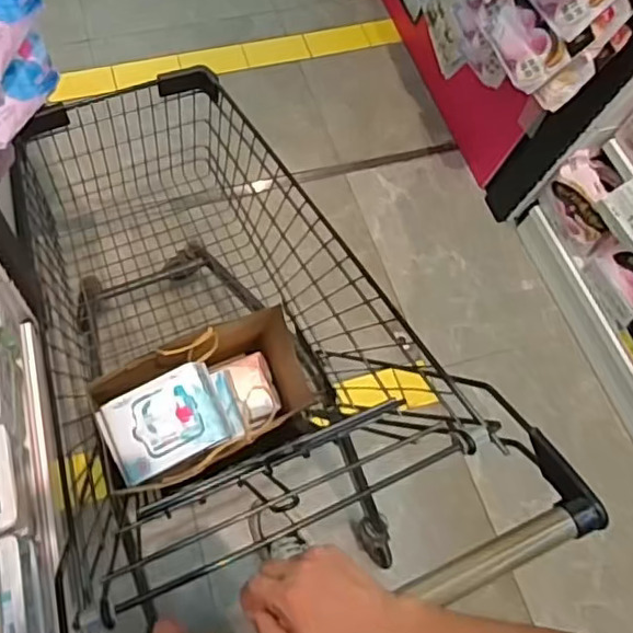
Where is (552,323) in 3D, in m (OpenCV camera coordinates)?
(0.542, -0.002, 1.599)

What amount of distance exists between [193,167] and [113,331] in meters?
0.322

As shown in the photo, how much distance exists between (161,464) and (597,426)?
110.8 centimetres

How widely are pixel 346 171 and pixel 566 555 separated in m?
0.953

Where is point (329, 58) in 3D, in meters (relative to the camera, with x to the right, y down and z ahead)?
(0.034, -0.741, 1.735)

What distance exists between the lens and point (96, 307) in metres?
1.033

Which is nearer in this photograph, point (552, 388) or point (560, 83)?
point (560, 83)

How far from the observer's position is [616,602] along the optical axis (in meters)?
1.405

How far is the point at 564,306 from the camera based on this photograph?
159.7cm

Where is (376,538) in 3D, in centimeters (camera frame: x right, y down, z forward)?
(9.7, 38.7, 126.4)

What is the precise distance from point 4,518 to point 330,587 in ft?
2.233

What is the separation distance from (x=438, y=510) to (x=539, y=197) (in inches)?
28.66

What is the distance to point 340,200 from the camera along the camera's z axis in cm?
161.2

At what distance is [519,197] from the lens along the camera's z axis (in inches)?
62.61

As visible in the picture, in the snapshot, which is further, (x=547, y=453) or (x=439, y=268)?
(x=439, y=268)

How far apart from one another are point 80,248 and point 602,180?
1083 millimetres

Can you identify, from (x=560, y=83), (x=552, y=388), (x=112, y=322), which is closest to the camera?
(x=112, y=322)

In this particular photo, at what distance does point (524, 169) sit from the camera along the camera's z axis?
1.527 meters

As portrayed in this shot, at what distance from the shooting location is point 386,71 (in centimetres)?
176.7

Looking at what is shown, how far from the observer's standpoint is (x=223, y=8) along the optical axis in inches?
67.13

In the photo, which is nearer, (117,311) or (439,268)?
(117,311)

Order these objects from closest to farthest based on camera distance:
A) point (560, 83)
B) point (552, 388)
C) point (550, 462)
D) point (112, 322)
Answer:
point (550, 462)
point (112, 322)
point (560, 83)
point (552, 388)

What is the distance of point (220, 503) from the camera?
4.427ft
